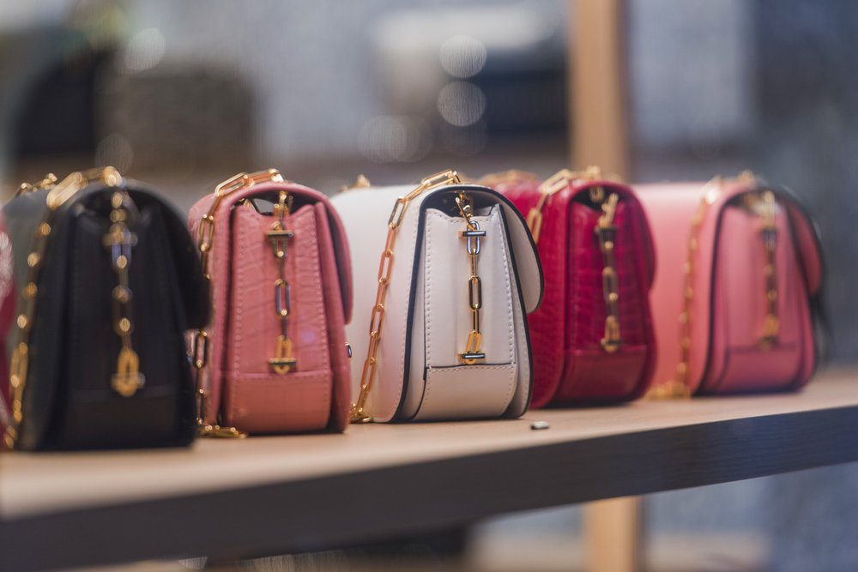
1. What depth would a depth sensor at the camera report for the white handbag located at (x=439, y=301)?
83.2 centimetres
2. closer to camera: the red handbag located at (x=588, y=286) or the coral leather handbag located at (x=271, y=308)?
the coral leather handbag
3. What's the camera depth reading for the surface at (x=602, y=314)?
90.6 centimetres
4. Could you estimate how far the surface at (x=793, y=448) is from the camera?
85.1 centimetres
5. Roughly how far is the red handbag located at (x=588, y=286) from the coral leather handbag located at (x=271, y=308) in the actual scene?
21.8 centimetres
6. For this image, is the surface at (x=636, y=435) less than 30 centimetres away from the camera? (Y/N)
N
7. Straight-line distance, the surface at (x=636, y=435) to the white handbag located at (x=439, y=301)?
13.6 centimetres
